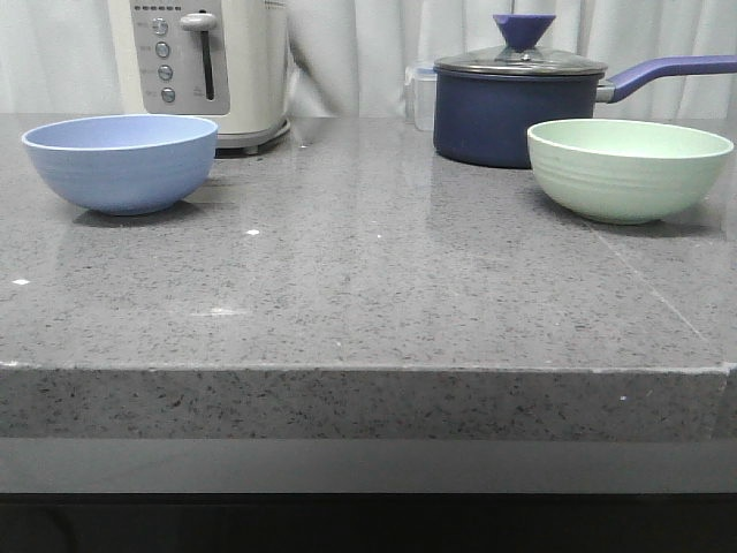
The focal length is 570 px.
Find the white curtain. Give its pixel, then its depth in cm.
(349, 58), 83.6 cm
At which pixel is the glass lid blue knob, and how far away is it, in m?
(524, 33), 0.554 m
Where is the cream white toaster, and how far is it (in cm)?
(220, 62), 54.2 cm
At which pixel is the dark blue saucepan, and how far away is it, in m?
(487, 103), 0.528 m
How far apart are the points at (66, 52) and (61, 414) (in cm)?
72.0
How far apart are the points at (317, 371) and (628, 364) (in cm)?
13.4
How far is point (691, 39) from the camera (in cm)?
79.7
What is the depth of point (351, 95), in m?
0.856
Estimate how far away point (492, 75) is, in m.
0.516
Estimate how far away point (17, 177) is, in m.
0.886
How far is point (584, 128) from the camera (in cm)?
47.2
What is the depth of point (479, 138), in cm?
54.2
